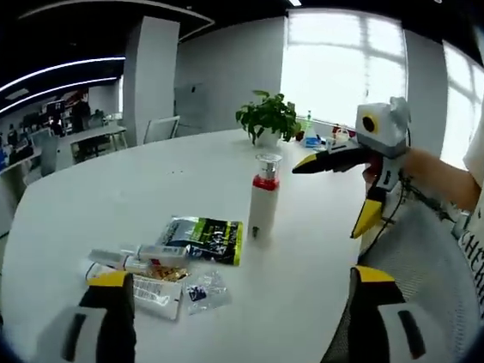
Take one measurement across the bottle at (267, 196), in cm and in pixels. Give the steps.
Actual size ≈ 4.2 cm
Edges: (252, 195), (277, 197)
Size in the image = √((277 - 252)² + (197 - 195)²) = 25 px
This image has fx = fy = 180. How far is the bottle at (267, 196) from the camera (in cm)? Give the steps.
Distance = focal length × actual size / size in the image = 180 × 4.2 / 25 = 30.2 cm
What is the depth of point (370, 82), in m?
1.582
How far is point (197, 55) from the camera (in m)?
2.761
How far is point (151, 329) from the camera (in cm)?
16.0
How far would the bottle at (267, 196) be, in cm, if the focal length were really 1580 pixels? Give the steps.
Distance = focal length × actual size / size in the image = 1580 × 4.2 / 25 = 265.4 cm
